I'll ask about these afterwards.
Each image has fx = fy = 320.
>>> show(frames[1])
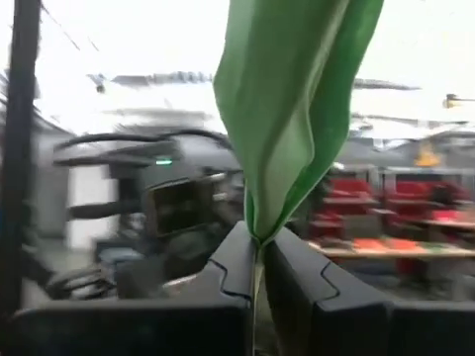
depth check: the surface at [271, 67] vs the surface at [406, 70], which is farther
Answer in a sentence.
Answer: Comparing the surface at [406, 70] and the surface at [271, 67], the more distant object is the surface at [406, 70].
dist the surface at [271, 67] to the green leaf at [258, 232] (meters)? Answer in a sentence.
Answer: The distance of the surface at [271, 67] from the green leaf at [258, 232] is about 0.045 m.
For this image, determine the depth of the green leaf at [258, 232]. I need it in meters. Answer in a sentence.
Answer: The z-distance from the camera to the green leaf at [258, 232] is 0.092 m.
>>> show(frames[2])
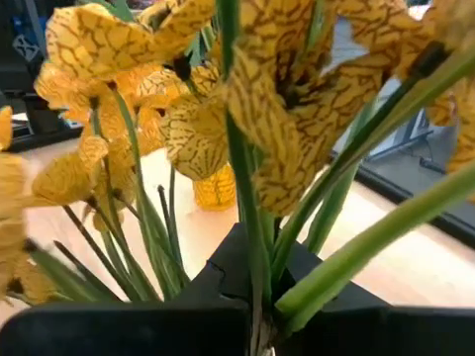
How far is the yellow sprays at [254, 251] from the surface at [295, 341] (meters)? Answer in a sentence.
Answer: The yellow sprays at [254, 251] and the surface at [295, 341] sit about 0.021 m from each other.
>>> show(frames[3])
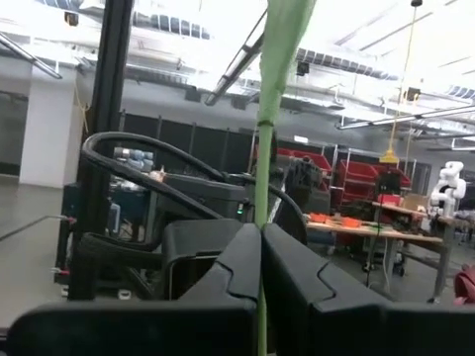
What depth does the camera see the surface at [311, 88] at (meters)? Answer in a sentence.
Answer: The estimated depth of the surface at [311, 88] from the camera is 4.740 m.
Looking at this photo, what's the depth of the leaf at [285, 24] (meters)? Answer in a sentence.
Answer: By my estimate, the leaf at [285, 24] is 0.114 m from the camera.
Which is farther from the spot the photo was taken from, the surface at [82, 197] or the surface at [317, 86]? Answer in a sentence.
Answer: Measured from the camera, the farther of the surface at [82, 197] and the surface at [317, 86] is the surface at [317, 86].
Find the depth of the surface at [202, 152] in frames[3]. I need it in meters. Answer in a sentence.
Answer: The estimated depth of the surface at [202, 152] in frames[3] from the camera is 4.341 m.
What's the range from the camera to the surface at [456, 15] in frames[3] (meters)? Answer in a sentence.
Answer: The depth of the surface at [456, 15] in frames[3] is 3.453 m.
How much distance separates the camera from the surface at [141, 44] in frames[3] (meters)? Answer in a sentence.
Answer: The surface at [141, 44] in frames[3] is at a depth of 4.316 m.
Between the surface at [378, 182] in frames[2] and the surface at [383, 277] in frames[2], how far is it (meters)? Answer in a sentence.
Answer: The surface at [383, 277] in frames[2] and the surface at [378, 182] in frames[2] are 0.171 m apart.
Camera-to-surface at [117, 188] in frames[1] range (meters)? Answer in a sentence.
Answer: The surface at [117, 188] in frames[1] is at a depth of 0.288 m.
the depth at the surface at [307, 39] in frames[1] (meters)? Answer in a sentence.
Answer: By my estimate, the surface at [307, 39] in frames[1] is 0.071 m from the camera.
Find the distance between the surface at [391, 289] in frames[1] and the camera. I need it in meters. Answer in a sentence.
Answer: The distance between the lens and the surface at [391, 289] in frames[1] is 3.548 m.
